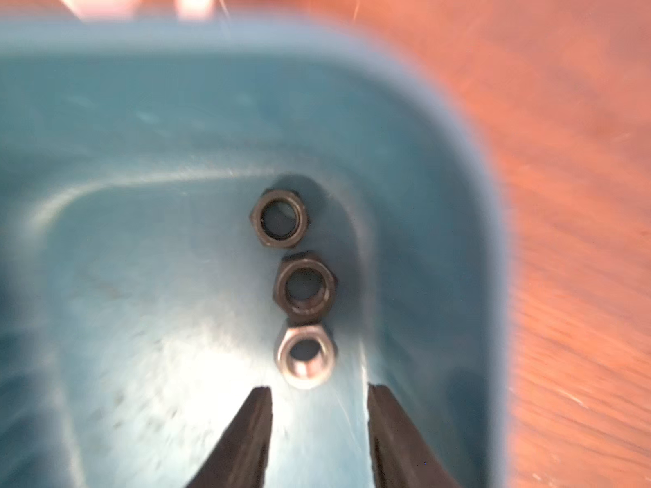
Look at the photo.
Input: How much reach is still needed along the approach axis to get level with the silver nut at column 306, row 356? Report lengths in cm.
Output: That'd be 2.9 centimeters.
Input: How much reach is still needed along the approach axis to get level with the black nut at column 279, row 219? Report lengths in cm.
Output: That'd be 4.8 centimeters.
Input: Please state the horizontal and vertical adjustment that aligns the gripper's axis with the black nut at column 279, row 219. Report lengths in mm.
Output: The gripper should go 18 millimeters left and 45 millimeters up.
